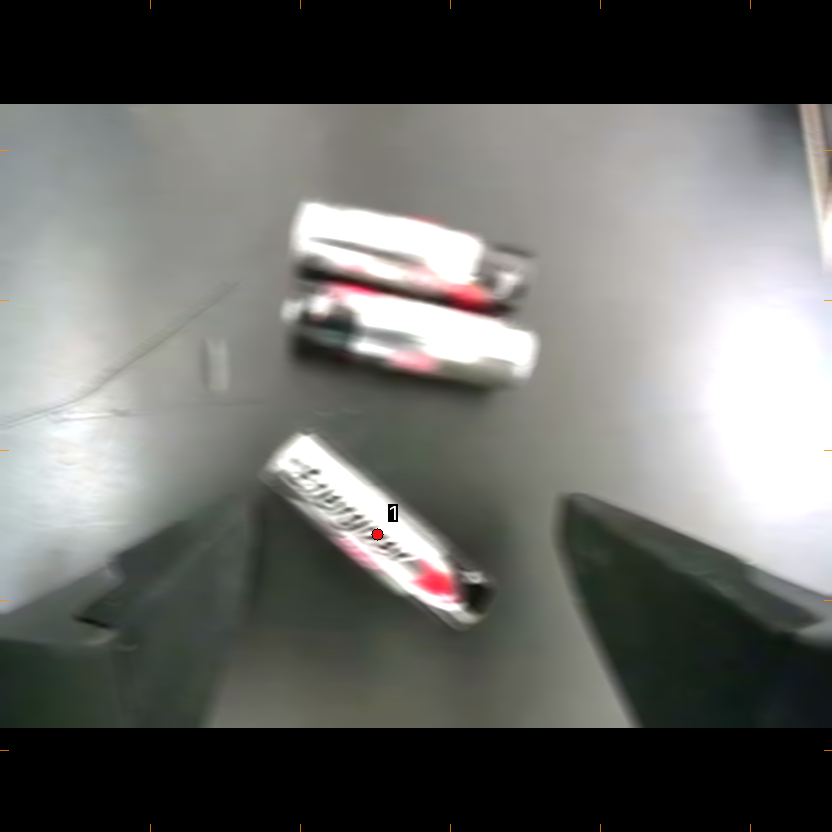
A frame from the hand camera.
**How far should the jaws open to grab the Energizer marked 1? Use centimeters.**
Approx. 1.4cm

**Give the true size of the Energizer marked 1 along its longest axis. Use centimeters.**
Approx. 5.4cm

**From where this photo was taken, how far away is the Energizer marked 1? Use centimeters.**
Approx. 11.1cm

